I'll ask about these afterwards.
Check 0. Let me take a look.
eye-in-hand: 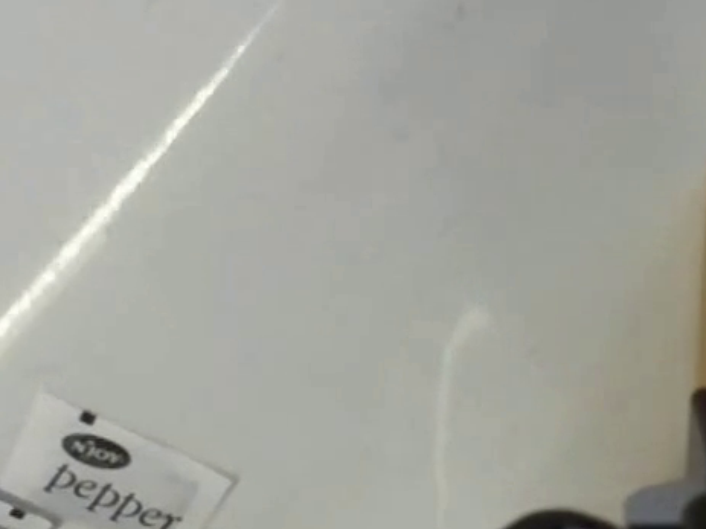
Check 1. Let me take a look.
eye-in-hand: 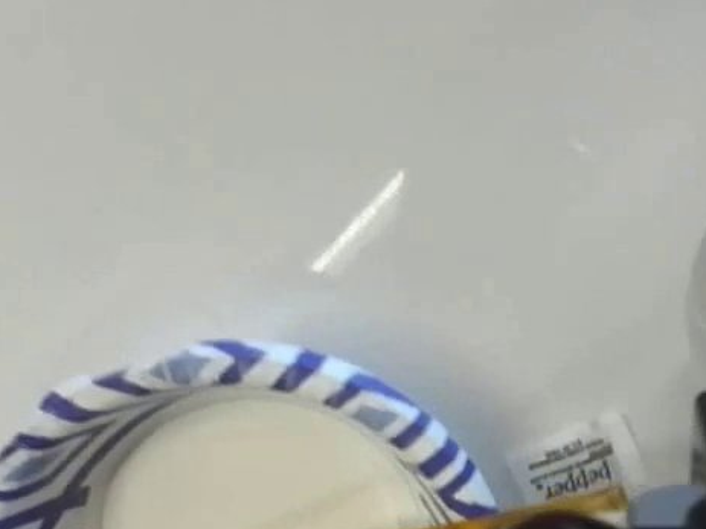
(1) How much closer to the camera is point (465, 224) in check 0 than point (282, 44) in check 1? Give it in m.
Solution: 0.109
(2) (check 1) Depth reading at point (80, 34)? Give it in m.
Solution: 0.310
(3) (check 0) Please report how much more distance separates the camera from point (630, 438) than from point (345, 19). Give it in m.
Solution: 0.028
